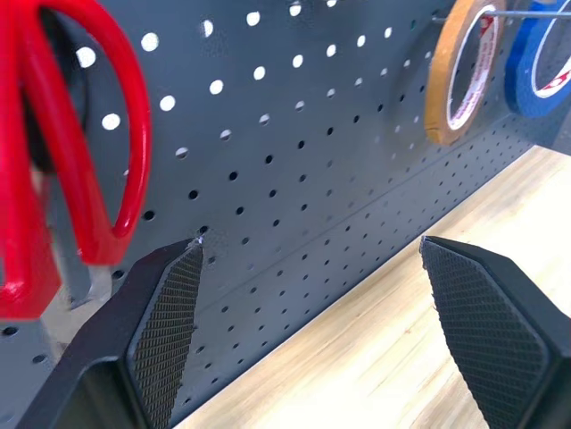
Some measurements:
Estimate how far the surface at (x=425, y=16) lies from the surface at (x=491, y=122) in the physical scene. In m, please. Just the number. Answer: 0.207
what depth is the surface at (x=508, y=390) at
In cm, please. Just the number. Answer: 6.8
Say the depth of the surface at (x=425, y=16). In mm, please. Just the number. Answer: 214
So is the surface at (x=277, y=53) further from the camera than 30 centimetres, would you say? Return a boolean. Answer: False
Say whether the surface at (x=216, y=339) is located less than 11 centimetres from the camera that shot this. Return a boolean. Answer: False
